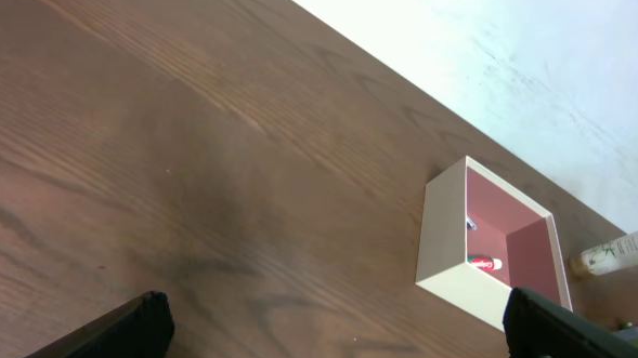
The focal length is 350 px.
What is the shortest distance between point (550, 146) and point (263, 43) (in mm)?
642

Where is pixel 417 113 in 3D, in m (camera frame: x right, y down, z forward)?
(0.195, -0.130, 0.691)

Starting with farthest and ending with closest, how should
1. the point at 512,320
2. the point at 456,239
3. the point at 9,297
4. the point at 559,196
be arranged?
the point at 559,196, the point at 456,239, the point at 9,297, the point at 512,320

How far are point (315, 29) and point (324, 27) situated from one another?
2.6cm

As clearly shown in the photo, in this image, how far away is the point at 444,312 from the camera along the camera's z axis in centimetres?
47.1

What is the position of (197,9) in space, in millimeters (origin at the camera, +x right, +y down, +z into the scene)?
(-186, -262, 547)

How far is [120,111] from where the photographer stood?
40.0cm

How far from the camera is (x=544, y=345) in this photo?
7.7 centimetres

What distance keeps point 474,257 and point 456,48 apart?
1.298 feet

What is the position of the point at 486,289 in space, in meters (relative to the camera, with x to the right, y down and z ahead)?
(0.211, 0.139, 0.431)

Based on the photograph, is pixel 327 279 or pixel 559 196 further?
pixel 559 196

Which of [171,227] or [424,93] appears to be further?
[424,93]

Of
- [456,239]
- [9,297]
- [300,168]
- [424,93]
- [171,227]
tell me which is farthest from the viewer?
[424,93]

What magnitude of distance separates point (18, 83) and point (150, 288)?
251 millimetres

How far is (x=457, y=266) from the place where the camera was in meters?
0.414

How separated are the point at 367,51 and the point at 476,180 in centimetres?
34.4

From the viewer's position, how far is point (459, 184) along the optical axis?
19.57 inches

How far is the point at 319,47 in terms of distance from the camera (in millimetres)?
648

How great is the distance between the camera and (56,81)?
384 mm

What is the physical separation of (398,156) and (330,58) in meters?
0.219

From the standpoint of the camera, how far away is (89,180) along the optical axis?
348 millimetres

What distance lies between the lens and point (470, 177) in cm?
54.9

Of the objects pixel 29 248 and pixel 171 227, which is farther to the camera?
pixel 171 227
